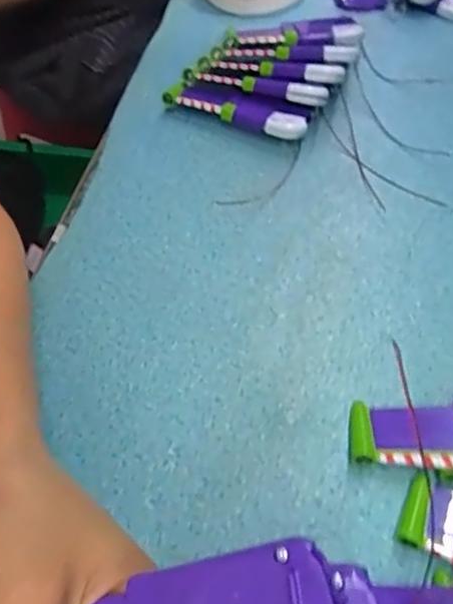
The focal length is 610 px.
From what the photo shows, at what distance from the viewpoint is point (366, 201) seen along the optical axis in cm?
44.1

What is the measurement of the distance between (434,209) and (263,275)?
0.14m

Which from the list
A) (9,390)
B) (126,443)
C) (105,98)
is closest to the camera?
(9,390)

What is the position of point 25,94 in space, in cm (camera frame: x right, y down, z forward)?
(-28.6, -29.5, 84.4)

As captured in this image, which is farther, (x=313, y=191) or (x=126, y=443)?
(x=313, y=191)

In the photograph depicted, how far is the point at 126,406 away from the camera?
353mm

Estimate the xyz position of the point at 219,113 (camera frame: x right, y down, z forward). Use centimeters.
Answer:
(-0.5, -15.0, 48.2)

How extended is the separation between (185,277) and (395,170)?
18.5 centimetres

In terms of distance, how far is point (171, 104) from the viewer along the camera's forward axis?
494mm

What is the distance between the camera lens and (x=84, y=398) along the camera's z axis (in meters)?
0.36

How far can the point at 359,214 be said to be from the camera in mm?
435

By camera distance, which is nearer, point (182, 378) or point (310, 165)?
point (182, 378)

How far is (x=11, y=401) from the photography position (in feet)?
0.83

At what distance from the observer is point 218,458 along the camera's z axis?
1.098ft

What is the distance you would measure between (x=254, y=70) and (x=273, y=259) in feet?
0.58

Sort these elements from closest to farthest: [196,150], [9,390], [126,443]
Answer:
[9,390], [126,443], [196,150]

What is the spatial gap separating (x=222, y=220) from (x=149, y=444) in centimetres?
16.9

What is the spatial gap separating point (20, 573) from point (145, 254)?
259 mm

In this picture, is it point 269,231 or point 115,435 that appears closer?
point 115,435

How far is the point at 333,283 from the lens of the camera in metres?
0.40

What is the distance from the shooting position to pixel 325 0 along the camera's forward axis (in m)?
0.60

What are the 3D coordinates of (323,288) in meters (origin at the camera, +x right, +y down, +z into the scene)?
(0.062, -0.009, 0.397)

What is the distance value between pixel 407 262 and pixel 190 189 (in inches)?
6.39
